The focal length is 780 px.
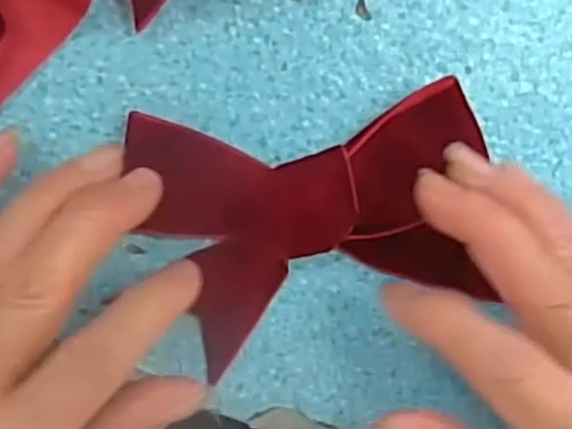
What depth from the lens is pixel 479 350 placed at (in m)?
0.224

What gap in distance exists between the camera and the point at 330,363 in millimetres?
274

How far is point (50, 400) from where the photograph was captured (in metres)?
0.206

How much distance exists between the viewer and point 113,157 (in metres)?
0.233

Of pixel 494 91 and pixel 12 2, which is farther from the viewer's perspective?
pixel 494 91

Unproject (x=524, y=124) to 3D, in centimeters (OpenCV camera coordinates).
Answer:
(8.5, -3.2, 27.5)

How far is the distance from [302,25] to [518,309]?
0.383ft

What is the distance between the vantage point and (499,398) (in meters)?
0.220

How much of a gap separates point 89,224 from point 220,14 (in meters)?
0.088

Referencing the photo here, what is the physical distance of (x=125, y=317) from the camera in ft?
0.726

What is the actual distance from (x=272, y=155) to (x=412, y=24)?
6.6cm

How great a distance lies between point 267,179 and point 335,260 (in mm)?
39

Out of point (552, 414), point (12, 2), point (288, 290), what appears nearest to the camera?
point (552, 414)

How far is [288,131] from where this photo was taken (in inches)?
10.47

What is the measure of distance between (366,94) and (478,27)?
0.046 meters

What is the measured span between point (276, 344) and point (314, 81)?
0.091 meters

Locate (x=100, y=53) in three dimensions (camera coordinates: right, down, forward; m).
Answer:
(-0.061, -0.053, 0.258)

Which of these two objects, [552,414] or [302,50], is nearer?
[552,414]

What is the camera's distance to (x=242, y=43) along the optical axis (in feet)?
0.861

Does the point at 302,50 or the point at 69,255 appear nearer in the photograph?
the point at 69,255

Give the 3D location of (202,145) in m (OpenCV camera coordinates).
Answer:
(-0.027, -0.022, 0.255)

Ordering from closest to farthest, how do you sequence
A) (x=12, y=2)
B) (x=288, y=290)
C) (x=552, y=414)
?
1. (x=552, y=414)
2. (x=12, y=2)
3. (x=288, y=290)

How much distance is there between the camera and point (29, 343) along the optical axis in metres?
0.207
